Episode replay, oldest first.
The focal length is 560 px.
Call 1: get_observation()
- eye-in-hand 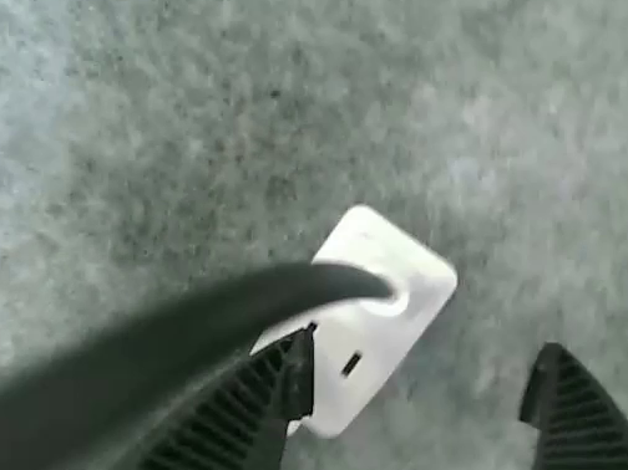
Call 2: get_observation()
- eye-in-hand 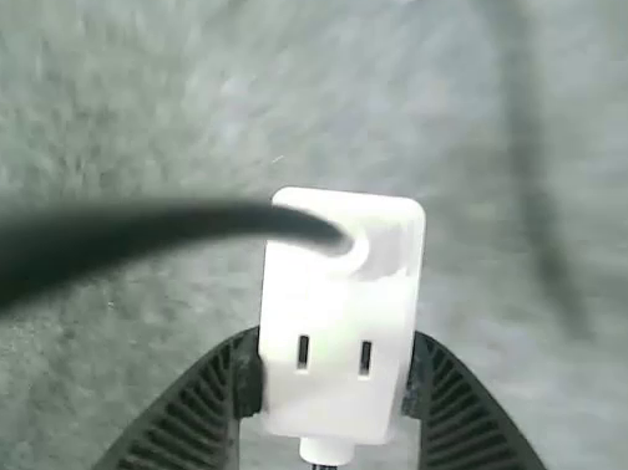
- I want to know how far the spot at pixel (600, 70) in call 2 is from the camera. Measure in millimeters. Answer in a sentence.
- Seen from the camera, the spot at pixel (600, 70) in call 2 lies at a depth of 179 millimeters.
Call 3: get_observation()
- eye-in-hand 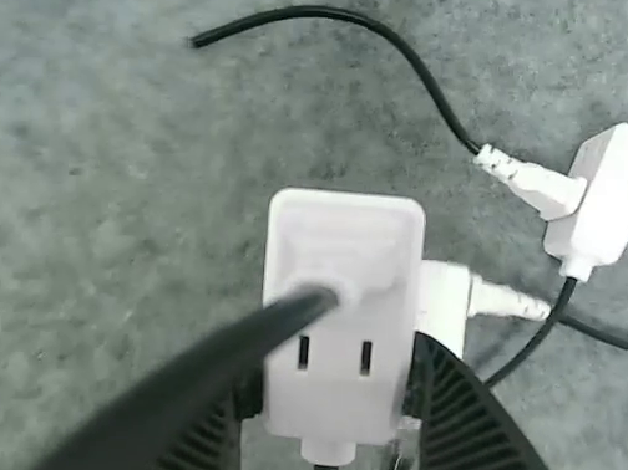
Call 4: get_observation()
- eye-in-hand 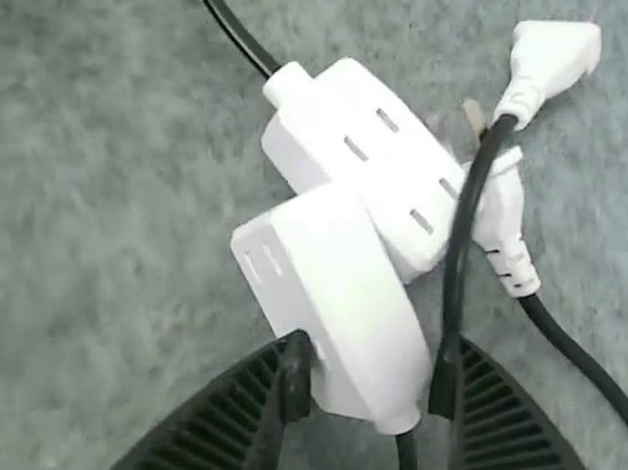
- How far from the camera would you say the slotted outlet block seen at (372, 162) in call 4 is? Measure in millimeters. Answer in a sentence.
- Relative to the camera, the slotted outlet block seen at (372, 162) in call 4 sits at a depth of 127 millimeters.
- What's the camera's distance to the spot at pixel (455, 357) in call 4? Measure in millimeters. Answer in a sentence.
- As far as I can tell, the spot at pixel (455, 357) in call 4 is 114 millimeters from the camera.
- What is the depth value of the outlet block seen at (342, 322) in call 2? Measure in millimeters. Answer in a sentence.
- From where the picture was taken, the outlet block seen at (342, 322) in call 2 is about 117 millimeters away.
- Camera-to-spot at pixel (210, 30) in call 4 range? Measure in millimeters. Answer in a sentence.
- The camera is separated from the spot at pixel (210, 30) in call 4 by 144 millimeters.
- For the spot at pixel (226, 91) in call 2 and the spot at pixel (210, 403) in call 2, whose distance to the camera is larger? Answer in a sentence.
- Of the spot at pixel (226, 91) in call 2 and the spot at pixel (210, 403) in call 2, the camera is farther from the spot at pixel (226, 91) in call 2.
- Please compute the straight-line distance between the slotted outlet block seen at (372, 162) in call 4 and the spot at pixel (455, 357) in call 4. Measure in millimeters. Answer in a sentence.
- The spot at pixel (455, 357) in call 4 lies at a distance from the slotted outlet block seen at (372, 162) in call 4 of about 47 millimeters.
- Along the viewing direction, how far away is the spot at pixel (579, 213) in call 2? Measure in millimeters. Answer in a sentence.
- The distance from the camera to the spot at pixel (579, 213) in call 2 comes out to 185 millimeters.
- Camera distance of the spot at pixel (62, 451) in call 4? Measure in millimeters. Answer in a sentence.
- Measured from the camera, the spot at pixel (62, 451) in call 4 is 119 millimeters away.
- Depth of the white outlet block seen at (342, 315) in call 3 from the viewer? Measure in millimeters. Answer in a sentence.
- The white outlet block seen at (342, 315) in call 3 lies at roughly 114 millimeters from the camera.
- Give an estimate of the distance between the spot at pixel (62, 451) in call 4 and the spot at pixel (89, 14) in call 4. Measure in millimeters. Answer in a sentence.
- The real-world distance between the spot at pixel (62, 451) in call 4 and the spot at pixel (89, 14) in call 4 is approximately 97 millimeters.
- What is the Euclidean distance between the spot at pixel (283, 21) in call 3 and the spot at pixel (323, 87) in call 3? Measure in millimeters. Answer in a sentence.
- The distance of the spot at pixel (283, 21) in call 3 from the spot at pixel (323, 87) in call 3 is about 28 millimeters.
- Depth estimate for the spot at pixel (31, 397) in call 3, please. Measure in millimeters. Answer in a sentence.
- The depth of the spot at pixel (31, 397) in call 3 is 193 millimeters.
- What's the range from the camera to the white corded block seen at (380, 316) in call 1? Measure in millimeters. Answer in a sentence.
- Relative to the camera, the white corded block seen at (380, 316) in call 1 sits at a depth of 139 millimeters.
